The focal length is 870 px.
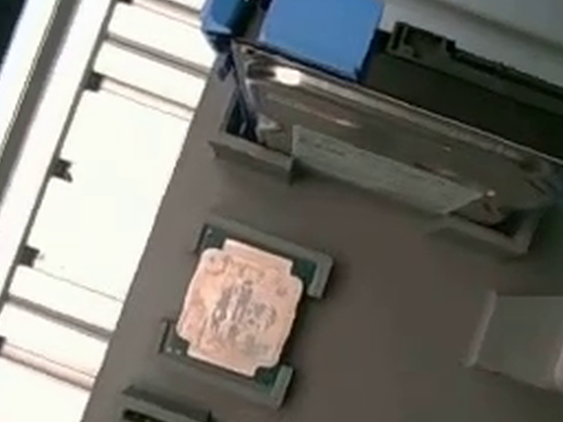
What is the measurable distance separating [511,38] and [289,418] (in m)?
0.186

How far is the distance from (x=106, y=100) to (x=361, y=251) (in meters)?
0.126

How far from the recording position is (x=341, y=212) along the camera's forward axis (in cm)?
35.9

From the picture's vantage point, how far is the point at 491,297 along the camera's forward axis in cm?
35.5

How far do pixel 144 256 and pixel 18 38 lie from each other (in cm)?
10.9

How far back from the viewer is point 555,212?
0.359m

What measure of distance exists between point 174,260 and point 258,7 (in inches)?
6.43

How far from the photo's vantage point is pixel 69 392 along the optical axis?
0.363 metres

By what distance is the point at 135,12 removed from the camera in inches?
14.90

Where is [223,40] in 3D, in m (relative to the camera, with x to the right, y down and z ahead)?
(-0.015, -0.043, 0.224)

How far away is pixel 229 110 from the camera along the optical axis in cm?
32.7

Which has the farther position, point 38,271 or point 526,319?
point 38,271

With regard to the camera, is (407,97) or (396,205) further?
(396,205)

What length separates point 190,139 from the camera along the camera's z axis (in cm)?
36.5

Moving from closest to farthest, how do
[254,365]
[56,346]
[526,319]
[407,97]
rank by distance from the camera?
[407,97], [526,319], [254,365], [56,346]

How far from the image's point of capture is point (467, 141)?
0.217 meters

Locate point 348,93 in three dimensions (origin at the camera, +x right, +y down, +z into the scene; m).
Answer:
(0.017, -0.029, 0.218)

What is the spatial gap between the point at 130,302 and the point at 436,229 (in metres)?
0.129

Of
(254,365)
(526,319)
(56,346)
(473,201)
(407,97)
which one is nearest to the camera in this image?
(407,97)

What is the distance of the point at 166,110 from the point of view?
379 mm

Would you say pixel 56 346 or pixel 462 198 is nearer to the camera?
pixel 462 198

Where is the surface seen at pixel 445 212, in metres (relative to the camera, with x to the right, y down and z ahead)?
(0.061, 0.001, 0.323)

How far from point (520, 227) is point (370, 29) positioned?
136 millimetres
